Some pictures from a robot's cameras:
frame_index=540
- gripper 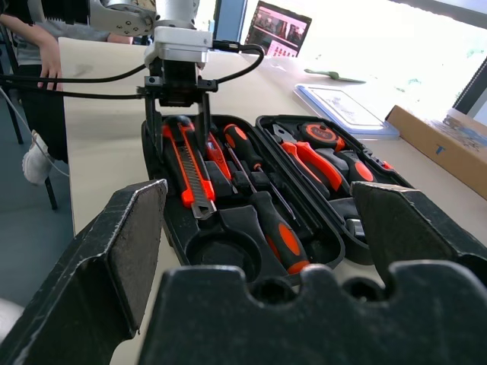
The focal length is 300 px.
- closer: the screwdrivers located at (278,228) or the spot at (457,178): The screwdrivers located at (278,228).
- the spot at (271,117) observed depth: 43.2 cm.
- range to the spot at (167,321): 4.5 cm.
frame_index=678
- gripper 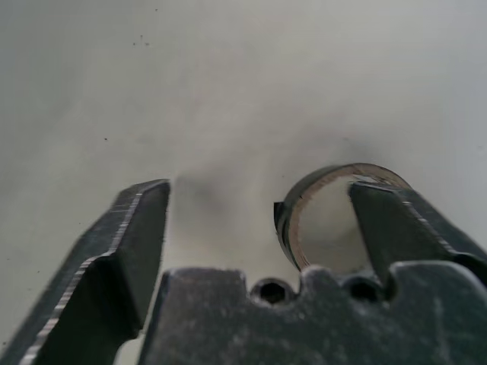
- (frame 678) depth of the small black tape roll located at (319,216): 11.0 cm.
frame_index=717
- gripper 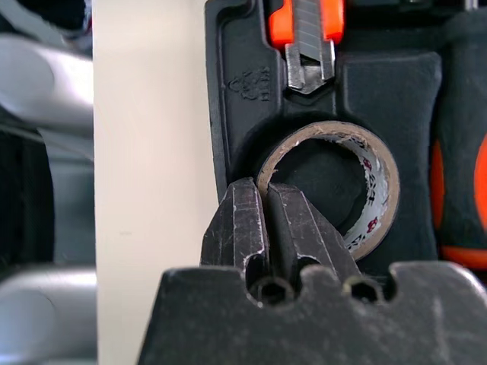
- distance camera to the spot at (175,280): 4.9 cm.
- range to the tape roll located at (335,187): 10.9 cm.
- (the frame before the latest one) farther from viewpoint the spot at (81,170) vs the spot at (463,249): The spot at (81,170).
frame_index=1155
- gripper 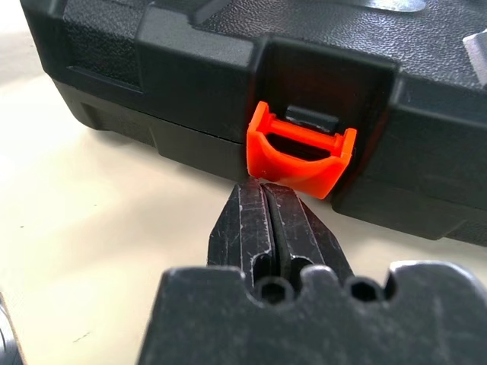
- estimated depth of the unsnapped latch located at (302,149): 9.1 cm.
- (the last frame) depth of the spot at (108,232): 11.5 cm.
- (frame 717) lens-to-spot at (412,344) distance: 4.1 cm.
